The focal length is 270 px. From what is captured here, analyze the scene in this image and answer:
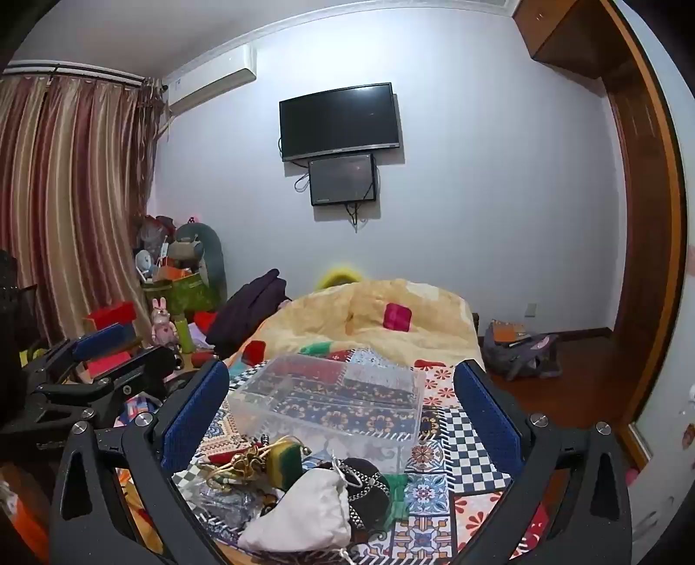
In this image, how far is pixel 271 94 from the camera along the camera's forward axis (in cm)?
148.1

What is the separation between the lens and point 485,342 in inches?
56.24

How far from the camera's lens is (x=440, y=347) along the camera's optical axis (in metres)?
0.724

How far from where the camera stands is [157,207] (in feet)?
6.362

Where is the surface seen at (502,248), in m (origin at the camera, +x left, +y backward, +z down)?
(-1.008, -1.435, -0.245)

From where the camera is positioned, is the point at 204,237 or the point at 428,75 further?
the point at 204,237

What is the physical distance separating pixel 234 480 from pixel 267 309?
821 mm

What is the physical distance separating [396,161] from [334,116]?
467 millimetres

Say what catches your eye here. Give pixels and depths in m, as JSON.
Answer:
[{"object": "black studded pouch", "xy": [369, 487], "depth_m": 0.229}, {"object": "grey bag", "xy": [517, 352], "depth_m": 1.178}, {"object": "yellow-green sponge", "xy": [285, 463], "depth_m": 0.260}, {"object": "white drawstring pouch", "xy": [313, 517], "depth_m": 0.171}]

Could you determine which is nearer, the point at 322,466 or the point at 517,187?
the point at 322,466

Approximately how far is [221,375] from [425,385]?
0.557 m

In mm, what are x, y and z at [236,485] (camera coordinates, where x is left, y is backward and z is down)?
(121, -237, 232)

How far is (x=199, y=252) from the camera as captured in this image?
1734 mm

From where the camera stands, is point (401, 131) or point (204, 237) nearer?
point (401, 131)

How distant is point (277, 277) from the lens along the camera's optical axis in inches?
48.19

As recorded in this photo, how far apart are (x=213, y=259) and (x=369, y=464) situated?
72.35 inches

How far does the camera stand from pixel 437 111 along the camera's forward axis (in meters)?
1.296

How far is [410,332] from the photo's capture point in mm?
789
